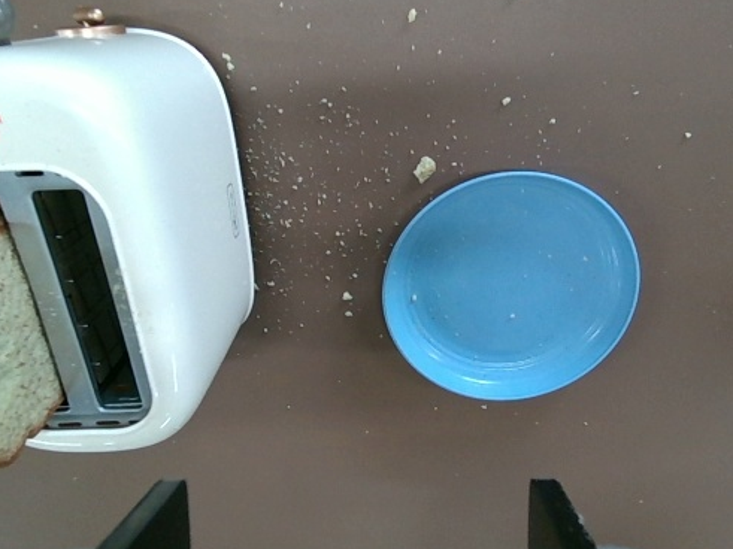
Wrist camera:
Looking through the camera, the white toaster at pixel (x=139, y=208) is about 28 cm away.
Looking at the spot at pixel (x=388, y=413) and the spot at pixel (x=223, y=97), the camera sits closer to the spot at pixel (x=223, y=97).
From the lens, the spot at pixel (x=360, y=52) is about 39 cm away.
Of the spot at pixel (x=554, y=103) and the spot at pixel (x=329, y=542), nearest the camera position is the spot at pixel (x=554, y=103).
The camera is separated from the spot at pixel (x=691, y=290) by 46 cm.
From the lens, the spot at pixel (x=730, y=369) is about 49 cm away.
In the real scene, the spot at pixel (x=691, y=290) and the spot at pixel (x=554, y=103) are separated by 20 cm, point to point.
